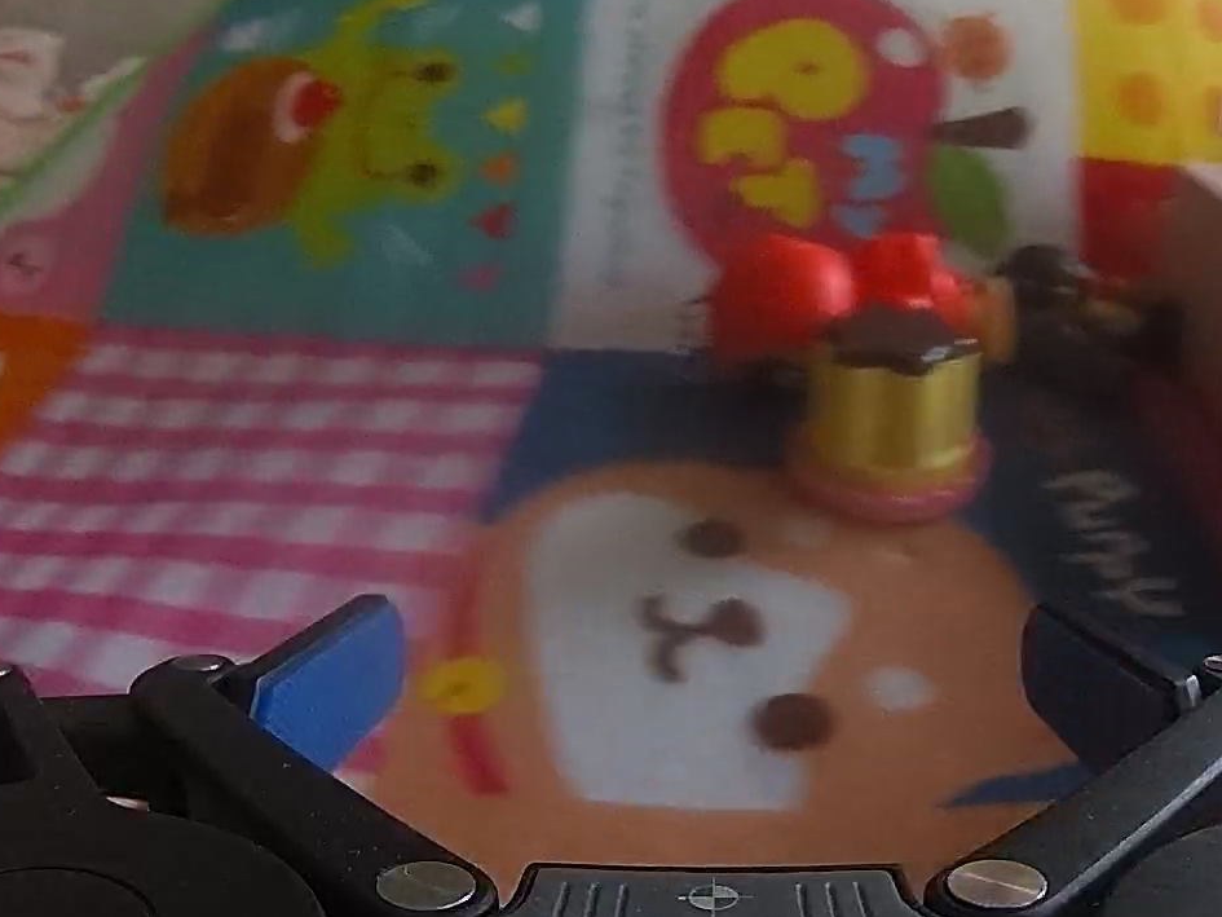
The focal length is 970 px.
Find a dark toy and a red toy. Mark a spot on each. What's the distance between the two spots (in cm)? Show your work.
Dark toy: pixel (1082, 294), depth ~ 32.0 cm
Red toy: pixel (837, 281), depth ~ 28.7 cm
Gap across the image ~ 9.3 cm
Depth gap = 32.0 - 28.7 = 3.3 cm
Straight-line distance = sqrt(gap across the image**2 + depth gap**2) = sqrt(9.3**2 + 3.3**2) = 9.9 cm
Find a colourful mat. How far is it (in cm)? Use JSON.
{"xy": [294, 423], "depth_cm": 30.0}
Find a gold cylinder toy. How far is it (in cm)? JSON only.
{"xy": [889, 423], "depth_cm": 24.3}
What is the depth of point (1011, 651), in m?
0.20
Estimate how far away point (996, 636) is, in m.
0.21
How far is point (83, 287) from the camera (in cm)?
35.1
